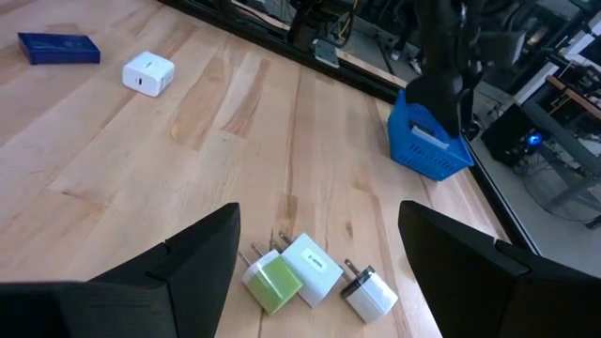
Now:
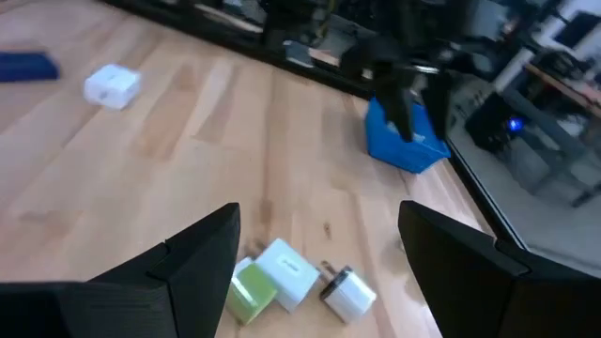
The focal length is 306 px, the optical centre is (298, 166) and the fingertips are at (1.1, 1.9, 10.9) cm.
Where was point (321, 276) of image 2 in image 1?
[344, 274]
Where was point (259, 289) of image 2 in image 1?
[284, 282]
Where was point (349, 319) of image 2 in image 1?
[369, 319]
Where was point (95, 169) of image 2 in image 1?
[129, 153]
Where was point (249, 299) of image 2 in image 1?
[275, 291]
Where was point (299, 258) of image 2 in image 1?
[323, 254]
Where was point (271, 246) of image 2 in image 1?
[297, 240]
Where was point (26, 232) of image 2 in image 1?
[65, 210]
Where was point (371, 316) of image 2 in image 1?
[391, 318]
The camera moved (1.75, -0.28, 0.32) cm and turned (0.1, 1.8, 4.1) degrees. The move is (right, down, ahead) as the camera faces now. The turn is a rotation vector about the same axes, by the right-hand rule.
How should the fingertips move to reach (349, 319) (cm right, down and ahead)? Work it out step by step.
Match in image 1: (369, 319)
Lens distortion: small
Corrected for the turn = (369, 319) rotated by (-0.1, -1.8, -4.1) degrees = (370, 313)
Disparity in x = 370 - 349 = 21 px
Pixels from centre = 370 - 298 = 72 px
Depth = (focal length · move right - pixels from centre · move ahead) / disparity = (306 · 1.75 - 72 · 0.32) / 21 = (535.5 - 23.04) / 21 = 512.46 / 21 = 24.4 cm
Right of the camera = (x - centre x) · depth / focal length = (349 - 298) · 24.4 / 306 = 4.1 cm
Down from the camera = (y - centre y) · depth / focal length = (319 - 166) · 24.4 / 306 = 12.2 cm
Offset = (right, down, depth) - fingertips = (4.1, 12.2, 24.4) - (1.1, 1.9, 10.9) = (3.0, 10.3, 13.5) cm
Is that point where the fingertips would close? no
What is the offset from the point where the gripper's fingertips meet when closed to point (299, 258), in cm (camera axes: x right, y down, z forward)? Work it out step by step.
Match in image 1: (323, 254)
Lens distortion: small
Corrected for the turn = (323, 254) rotated by (-0.1, -1.8, -4.1) degrees = (320, 253)
Disparity in x = 320 - 299 = 21 px
Pixels from centre = 320 - 298 = 22 px
Depth = (focal length · move right - pixels from centre · move ahead) / disparity = (306 · 1.75 - 22 · 0.32) / 21 = (535.5 - 7.04) / 21 = 528.46 / 21 = 25.2 cm
Right of the camera = (x - centre x) · depth / focal length = (299 - 298) · 25.2 / 306 = 0.1 cm
Down from the camera = (y - centre y) · depth / focal length = (258 - 166) · 25.2 / 306 = 7.6 cm
Offset = (right, down, depth) - fingertips = (0.1, 7.6, 25.2) - (1.1, 1.9, 10.9) = (-1.0, 5.7, 14.3) cm
Is that point where the fingertips would close? no
